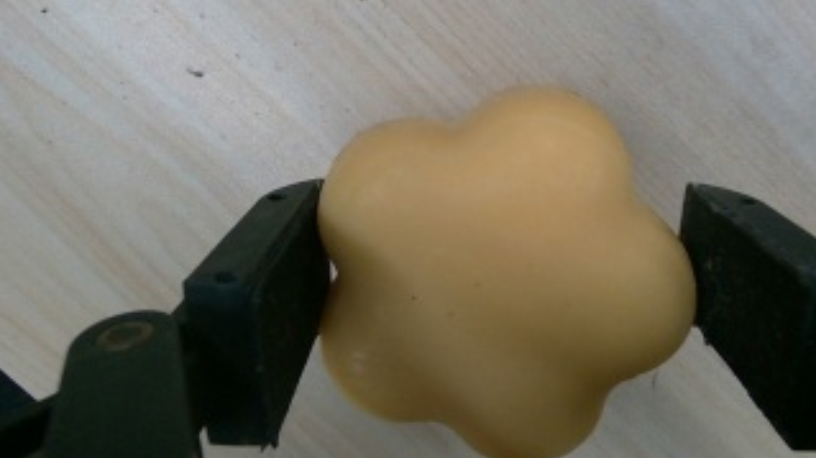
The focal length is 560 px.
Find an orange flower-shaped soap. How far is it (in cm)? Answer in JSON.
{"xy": [512, 290], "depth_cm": 7.5}
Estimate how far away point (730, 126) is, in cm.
13.5
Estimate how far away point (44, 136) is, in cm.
14.1
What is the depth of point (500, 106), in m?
0.08
